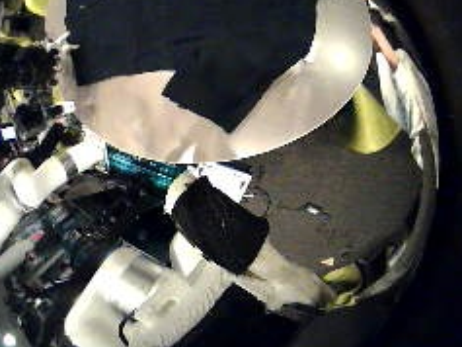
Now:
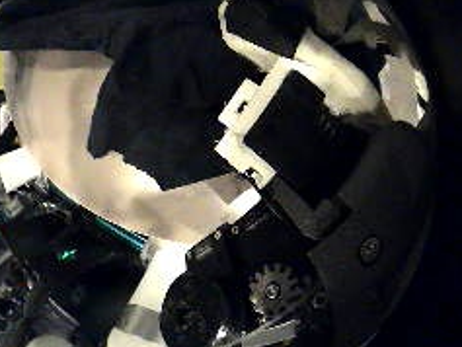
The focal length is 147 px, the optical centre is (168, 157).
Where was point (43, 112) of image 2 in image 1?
[117, 104]
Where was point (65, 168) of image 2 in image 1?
[136, 135]
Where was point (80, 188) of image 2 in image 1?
[148, 144]
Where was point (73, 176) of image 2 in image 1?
[143, 138]
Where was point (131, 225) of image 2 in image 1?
[182, 158]
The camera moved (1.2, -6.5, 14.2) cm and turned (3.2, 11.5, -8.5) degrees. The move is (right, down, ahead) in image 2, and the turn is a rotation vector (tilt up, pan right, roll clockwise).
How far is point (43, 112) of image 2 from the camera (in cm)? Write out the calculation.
In image 1: (117, 104)
Lens distortion: too large to triangulate
Estimated depth ≈ 16.4 cm
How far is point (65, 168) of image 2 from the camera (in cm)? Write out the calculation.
In image 1: (136, 135)
Lens distortion: too large to triangulate
Estimated depth ≈ 18.3 cm
